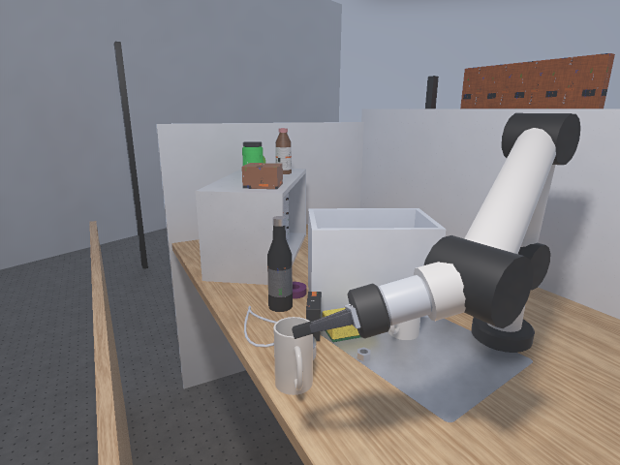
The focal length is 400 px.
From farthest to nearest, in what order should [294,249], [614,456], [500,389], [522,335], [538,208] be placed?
[294,249]
[522,335]
[538,208]
[500,389]
[614,456]

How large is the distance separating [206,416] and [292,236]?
2.461 ft

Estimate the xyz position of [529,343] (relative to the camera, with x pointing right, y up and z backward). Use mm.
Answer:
(450, -227, -821)

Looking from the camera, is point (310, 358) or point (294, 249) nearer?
point (310, 358)

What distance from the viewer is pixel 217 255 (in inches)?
44.28

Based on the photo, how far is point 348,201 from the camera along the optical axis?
1.806 metres

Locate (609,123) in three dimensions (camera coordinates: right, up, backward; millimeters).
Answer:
(688, 250, -919)

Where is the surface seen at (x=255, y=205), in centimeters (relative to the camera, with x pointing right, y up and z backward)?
(-14.6, 7.1, -106.9)

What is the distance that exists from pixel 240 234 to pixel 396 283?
662 mm

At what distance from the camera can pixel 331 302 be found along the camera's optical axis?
93.6cm

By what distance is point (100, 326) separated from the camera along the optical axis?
697 millimetres

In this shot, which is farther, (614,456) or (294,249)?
(294,249)

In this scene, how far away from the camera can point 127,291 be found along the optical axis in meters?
2.547

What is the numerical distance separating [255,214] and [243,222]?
4.0 centimetres

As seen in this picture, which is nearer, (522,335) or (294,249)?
(522,335)

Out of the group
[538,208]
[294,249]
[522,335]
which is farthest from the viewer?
[294,249]

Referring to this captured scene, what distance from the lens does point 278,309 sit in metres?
0.977

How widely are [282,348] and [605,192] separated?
84.4 cm

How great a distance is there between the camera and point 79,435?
1.420 metres

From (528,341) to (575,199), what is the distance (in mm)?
424

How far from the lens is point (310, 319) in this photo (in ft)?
2.756

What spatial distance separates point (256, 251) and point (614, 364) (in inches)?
32.99

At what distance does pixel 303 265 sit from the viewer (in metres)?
1.271
